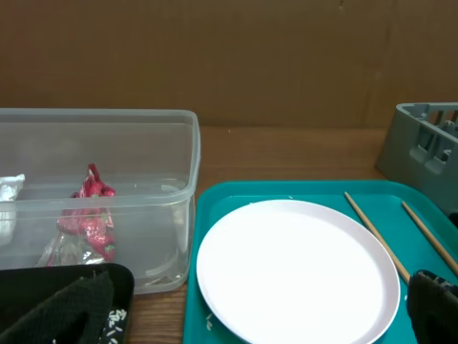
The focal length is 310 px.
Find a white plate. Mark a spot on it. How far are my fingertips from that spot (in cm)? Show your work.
Where the fingertips would meet: pixel (258, 283), depth ≈ 9.5 cm
White plate: pixel (300, 285), depth ≈ 28.9 cm
Forward = object depth − fingertip depth = 28.9 − 9.5 = 19.4 cm
Right of the fingertips ≈ 3.7 cm
Down from the fingertips ≈ 7.0 cm
Distance = √(forward² + right² + down²) = √(19.4² + 3.7² + 7.0²) = 21.0 cm
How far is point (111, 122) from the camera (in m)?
0.365
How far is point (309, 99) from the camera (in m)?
0.606
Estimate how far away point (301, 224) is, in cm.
35.2
